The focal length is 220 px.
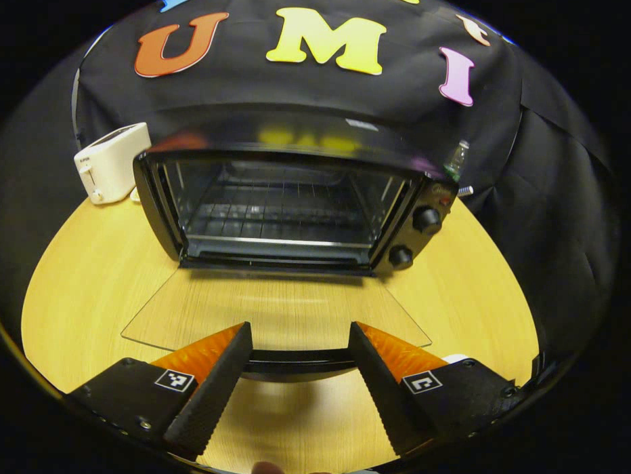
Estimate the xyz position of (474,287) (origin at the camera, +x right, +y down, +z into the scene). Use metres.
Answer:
(0.283, 0.098, 0.300)

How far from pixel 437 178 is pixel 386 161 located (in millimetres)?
54

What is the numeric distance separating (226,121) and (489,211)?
3.316 feet

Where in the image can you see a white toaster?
(112, 161)

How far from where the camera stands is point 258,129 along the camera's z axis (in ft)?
0.619

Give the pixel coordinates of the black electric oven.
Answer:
(288, 202)

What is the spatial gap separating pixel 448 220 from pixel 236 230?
0.447 metres

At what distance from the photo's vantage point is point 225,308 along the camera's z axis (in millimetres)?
225

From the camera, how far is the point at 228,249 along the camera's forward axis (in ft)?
0.795

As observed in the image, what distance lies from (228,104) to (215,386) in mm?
644

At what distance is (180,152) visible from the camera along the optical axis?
0.452ft

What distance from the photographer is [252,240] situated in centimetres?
24.7

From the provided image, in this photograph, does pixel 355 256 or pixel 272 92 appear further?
pixel 272 92

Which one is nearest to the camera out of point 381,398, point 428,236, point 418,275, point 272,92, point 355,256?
point 381,398

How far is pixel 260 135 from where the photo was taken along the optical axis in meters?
0.175

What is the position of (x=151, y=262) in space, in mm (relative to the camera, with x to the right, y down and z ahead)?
(-236, 39, 247)

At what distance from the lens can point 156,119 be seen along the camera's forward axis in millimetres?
412

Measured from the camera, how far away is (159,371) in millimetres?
59

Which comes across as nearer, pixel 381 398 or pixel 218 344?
pixel 381 398
